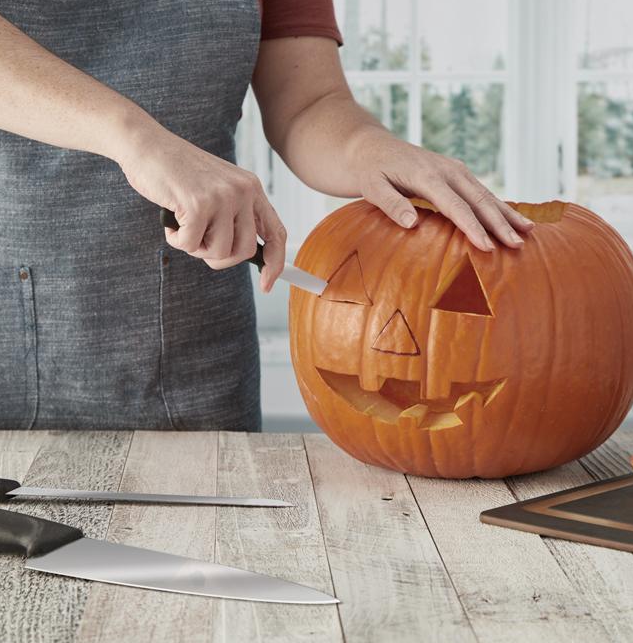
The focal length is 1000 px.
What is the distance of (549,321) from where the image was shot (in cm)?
98

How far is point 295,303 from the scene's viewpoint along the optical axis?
3.61ft

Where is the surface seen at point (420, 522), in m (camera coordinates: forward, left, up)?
(0.91, -0.09, -0.18)

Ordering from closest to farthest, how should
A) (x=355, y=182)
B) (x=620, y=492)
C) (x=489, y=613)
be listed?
(x=489, y=613), (x=620, y=492), (x=355, y=182)

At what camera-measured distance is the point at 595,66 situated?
9.03ft

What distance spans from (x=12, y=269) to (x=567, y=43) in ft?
6.14

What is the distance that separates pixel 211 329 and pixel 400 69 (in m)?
1.60

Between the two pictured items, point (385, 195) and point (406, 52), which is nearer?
point (385, 195)

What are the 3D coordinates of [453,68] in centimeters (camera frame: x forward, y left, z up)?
(276, -38, 70)

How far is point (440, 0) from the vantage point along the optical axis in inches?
106

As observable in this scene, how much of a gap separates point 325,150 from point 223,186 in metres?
0.43

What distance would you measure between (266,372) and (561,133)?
1.05 m

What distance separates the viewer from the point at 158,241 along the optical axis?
1332 mm

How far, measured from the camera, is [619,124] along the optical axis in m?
2.80

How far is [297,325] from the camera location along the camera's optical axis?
109 cm

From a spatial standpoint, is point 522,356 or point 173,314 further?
point 173,314

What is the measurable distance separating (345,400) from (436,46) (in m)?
1.91

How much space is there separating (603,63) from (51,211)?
1926 mm

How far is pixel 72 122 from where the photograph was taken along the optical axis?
93cm

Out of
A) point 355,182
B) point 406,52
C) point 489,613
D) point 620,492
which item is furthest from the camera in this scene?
point 406,52

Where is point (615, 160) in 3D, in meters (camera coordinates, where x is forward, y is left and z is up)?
(2.82, -0.84, 0.45)

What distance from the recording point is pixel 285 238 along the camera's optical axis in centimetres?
98

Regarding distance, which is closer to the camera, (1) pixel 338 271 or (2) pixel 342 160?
(1) pixel 338 271
